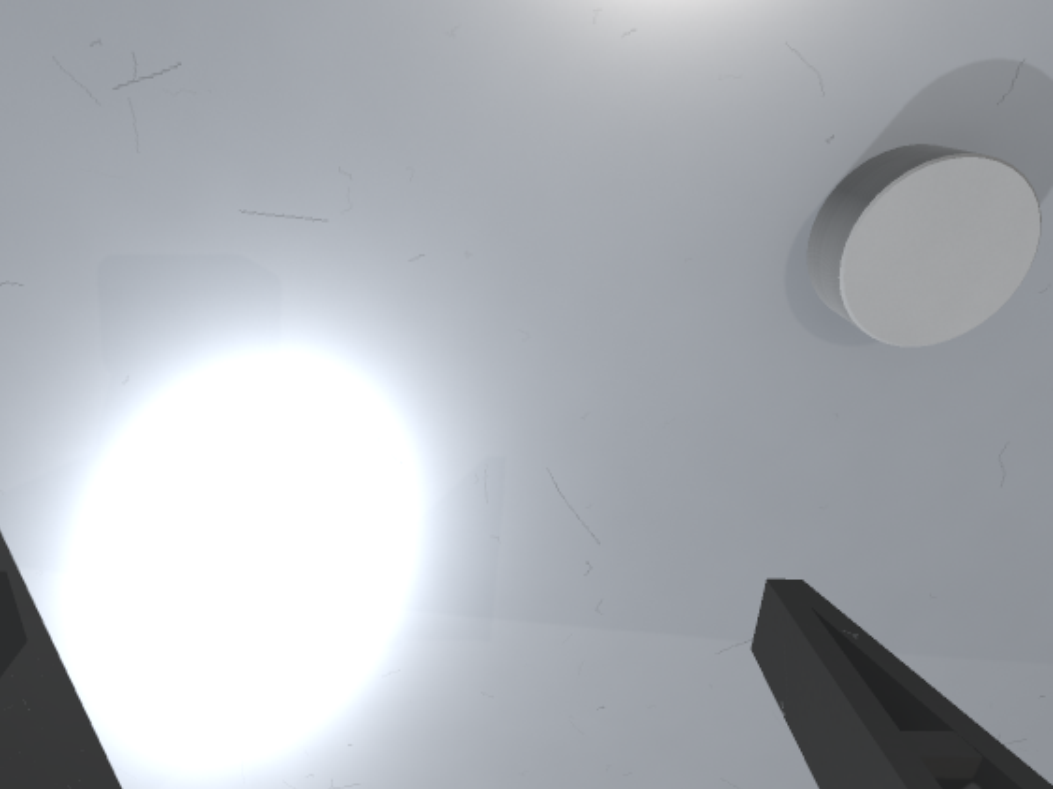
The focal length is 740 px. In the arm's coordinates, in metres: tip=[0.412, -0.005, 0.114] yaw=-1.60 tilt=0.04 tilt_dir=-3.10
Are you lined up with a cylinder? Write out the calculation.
Cylinder: pixel (924, 243)
Going straight down, the gripper lands at: (423, 331)
Offset right in the picture ≈ 0.120 m
Offset up in the picture ≈ 0.030 m
Picture right, in the arm's axes = (cos(yaw), sin(yaw)) = (cos(-1.60), sin(-1.60)) = (-0.029, -1.000)
Picture up, in the arm's axes = (-sin(yaw), cos(yaw)) = (1.000, -0.029)
Move = offset right × picture right + offset up × picture up = 0.120 × (-0.029, -1.000) + 0.030 × (1.000, -0.029) = (0.027, -0.121) m
New position = tip + move = (0.412, -0.005) + (0.027, -0.121) = (0.439, -0.126) m
Distance to move = √(0.027² + (-0.121)²) = 0.124 m
Lined up (within 0.02 m)? 0.124 ≥ 0.02, so no
